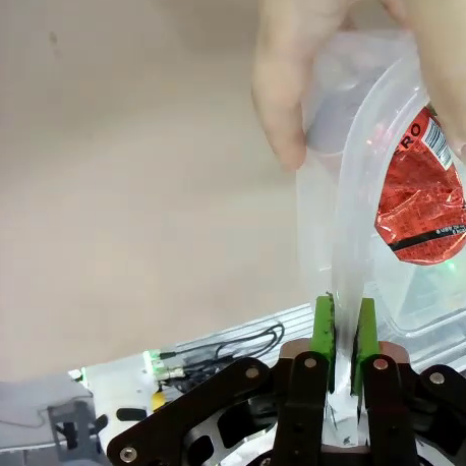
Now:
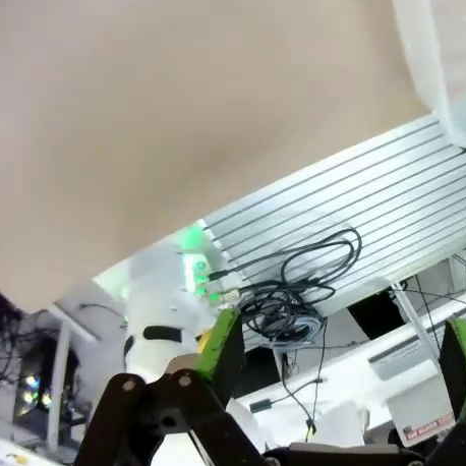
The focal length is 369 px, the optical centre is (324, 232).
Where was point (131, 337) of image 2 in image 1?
[105, 414]
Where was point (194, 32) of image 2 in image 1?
[231, 226]
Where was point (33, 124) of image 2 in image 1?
[59, 264]
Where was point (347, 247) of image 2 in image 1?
[271, 335]
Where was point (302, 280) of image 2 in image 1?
[228, 356]
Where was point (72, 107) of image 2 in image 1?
[104, 260]
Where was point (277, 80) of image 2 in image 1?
[279, 263]
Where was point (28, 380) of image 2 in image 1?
out of view
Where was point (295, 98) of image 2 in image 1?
[288, 274]
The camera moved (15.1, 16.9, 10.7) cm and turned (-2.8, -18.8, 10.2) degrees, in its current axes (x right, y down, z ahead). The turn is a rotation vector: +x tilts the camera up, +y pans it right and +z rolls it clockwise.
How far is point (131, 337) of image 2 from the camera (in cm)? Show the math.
Same point in image 1: (105, 414)
Lens distortion: too large to triangulate
Depth by eye ≈ 47.7 cm
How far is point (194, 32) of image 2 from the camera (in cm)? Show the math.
Same point in image 1: (231, 226)
Lens distortion: too large to triangulate
Depth by eye ≈ 29.8 cm
